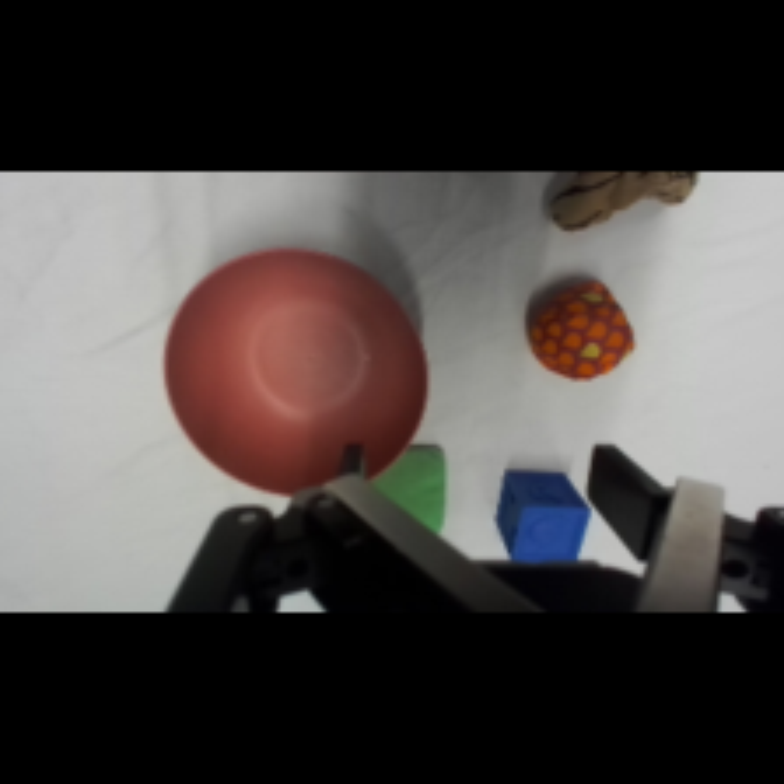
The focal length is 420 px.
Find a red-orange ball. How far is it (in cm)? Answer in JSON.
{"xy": [582, 330], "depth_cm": 28.1}
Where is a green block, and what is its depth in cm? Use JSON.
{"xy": [418, 484], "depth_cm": 34.7}
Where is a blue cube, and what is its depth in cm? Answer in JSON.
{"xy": [540, 516], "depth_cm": 33.3}
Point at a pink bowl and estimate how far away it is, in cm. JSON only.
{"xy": [295, 369], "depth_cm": 33.8}
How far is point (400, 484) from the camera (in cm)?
34.6
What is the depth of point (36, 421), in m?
0.348
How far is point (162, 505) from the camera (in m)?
0.380
